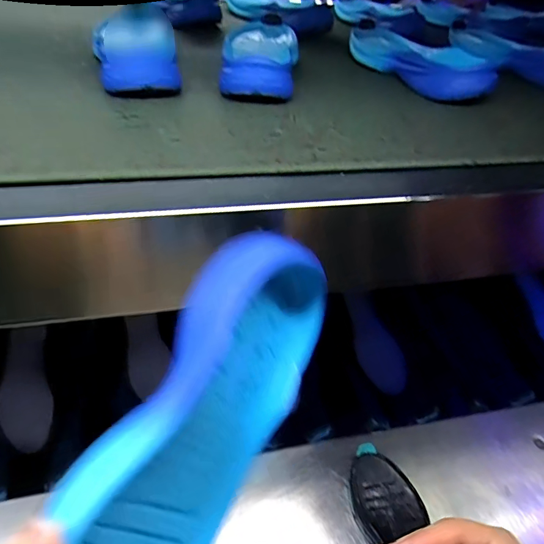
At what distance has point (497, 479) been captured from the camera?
60.5 centimetres

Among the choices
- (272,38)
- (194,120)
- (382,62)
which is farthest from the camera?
(272,38)

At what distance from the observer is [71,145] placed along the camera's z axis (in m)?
0.347

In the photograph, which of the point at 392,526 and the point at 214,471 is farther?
the point at 392,526

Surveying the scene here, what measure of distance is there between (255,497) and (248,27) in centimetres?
65.5

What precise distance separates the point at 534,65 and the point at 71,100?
574mm

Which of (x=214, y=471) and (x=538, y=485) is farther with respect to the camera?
(x=538, y=485)

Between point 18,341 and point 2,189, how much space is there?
43.6cm

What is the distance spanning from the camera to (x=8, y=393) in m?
0.624

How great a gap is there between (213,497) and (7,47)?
1.966 ft

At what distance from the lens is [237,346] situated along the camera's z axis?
256mm

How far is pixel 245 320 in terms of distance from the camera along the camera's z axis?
0.841 ft

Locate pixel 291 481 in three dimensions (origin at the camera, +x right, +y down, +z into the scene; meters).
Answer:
(0.027, 0.284, 0.572)

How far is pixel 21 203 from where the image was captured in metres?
0.301

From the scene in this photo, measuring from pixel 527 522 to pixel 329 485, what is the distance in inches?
10.55

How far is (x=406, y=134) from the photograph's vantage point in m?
0.421

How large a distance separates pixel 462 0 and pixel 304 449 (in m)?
1.360

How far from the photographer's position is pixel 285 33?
2.004 feet

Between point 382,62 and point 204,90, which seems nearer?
point 204,90

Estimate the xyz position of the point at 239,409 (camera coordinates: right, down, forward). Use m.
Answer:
(-0.020, 0.084, 0.258)

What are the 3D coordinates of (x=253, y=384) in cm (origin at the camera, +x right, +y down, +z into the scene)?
(-1.1, 7.1, 26.5)

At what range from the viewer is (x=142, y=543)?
0.227 meters

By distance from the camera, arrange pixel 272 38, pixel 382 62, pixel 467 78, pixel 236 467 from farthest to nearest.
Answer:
1. pixel 272 38
2. pixel 382 62
3. pixel 467 78
4. pixel 236 467
